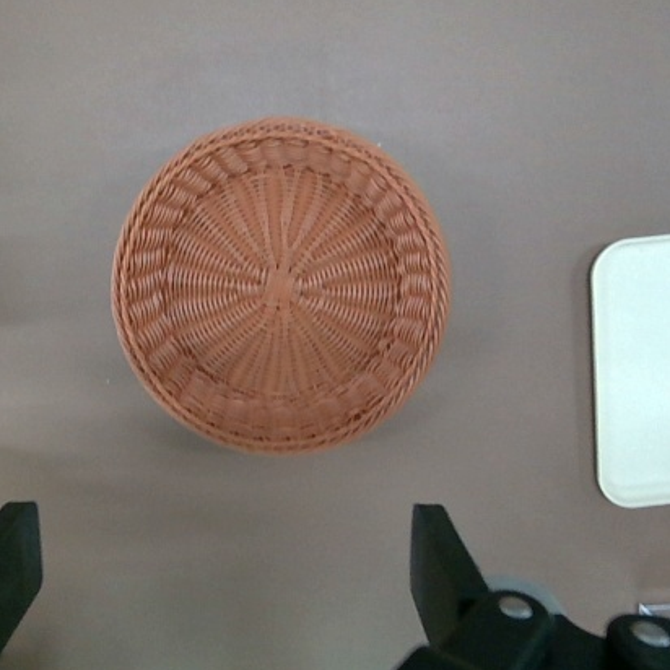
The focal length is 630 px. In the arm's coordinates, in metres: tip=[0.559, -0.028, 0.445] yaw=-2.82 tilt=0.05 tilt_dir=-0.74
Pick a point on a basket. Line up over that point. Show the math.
Basket: at (280, 282)
Spot straight below the gripper: (274, 312)
Error right in the image: about 0.006 m
Error up in the image: about 0.028 m
Image right, in the arm's axes = (cos(yaw), sin(yaw)) = (cos(-2.82), sin(-2.82)) = (-0.949, -0.316)
Image up, in the arm's axes = (-sin(yaw), cos(yaw)) = (0.316, -0.949)
Move = error right * image right + error up * image up = 0.006 * (-0.949, -0.316) + 0.028 * (0.316, -0.949) = (0.003, -0.028) m
Target = tip + move = (0.559, -0.028) + (0.003, -0.028) = (0.562, -0.056) m
Length of the move = sqrt(0.003^2 + (-0.028)^2) = 0.028 m
Lined up to begin with (within 0.02 m)? 0.028 >= 0.02, so no
